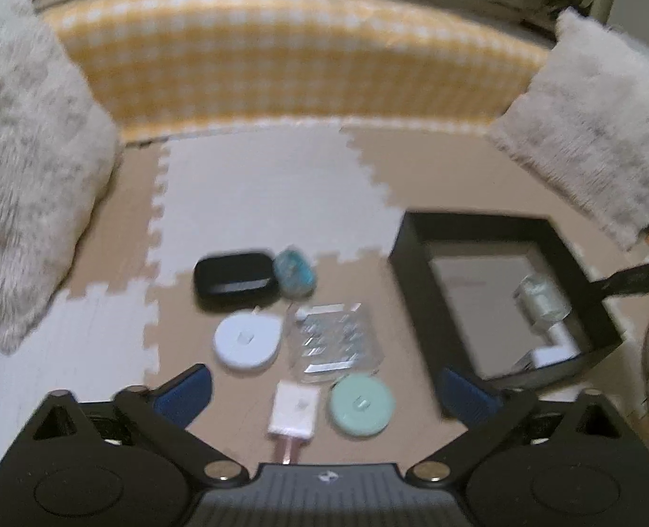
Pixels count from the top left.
From the look of it, the surface at <417, 346> is 300 millimeters from the camera.
Looking at the surface at <209, 43> and the surface at <239, 371>, what sits nearer the lens is the surface at <239, 371>.
Of the surface at <433, 418> and the surface at <173, 70>, nearest the camera position is the surface at <433, 418>.
The distance from the camera to the surface at <287, 285> is 302 millimeters.
